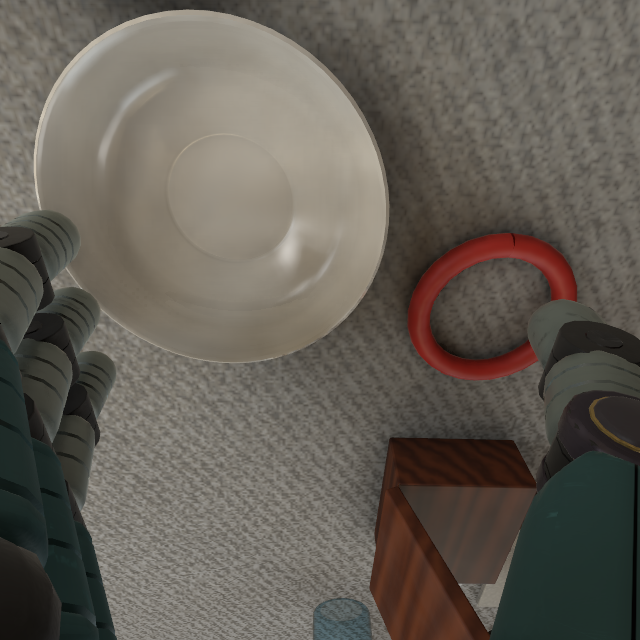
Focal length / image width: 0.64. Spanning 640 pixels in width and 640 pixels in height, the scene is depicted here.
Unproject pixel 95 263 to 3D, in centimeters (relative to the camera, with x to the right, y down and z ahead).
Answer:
(-13.0, -3.3, 24.1)

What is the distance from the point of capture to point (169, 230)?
10.26 inches

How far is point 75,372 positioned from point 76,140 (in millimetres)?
121

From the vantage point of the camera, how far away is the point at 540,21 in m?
0.214

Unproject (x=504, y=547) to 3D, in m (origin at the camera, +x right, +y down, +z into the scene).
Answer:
(0.161, 0.198, 0.363)

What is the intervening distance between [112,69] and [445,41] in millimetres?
167

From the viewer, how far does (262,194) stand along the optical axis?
0.252m

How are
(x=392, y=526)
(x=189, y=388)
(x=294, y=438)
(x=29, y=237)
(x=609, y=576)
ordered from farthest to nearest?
1. (x=294, y=438)
2. (x=189, y=388)
3. (x=392, y=526)
4. (x=29, y=237)
5. (x=609, y=576)

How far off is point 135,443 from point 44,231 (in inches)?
10.15

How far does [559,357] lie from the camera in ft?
0.549

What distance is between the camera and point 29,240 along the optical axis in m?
0.144

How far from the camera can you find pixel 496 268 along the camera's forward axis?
0.284 metres

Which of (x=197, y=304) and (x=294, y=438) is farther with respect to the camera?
(x=294, y=438)

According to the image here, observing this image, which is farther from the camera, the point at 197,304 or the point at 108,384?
the point at 197,304

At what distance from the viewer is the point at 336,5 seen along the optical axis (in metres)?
0.211

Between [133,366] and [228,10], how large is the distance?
0.807 ft

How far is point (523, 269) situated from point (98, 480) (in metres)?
0.410

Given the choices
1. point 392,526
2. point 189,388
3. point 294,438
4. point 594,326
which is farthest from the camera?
point 294,438

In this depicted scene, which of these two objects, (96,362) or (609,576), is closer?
(609,576)

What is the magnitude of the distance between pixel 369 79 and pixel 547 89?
9.9 centimetres

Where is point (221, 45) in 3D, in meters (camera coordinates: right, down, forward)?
(-0.045, -0.127, 0.192)

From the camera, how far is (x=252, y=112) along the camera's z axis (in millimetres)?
225

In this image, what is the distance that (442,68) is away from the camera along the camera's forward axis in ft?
0.738
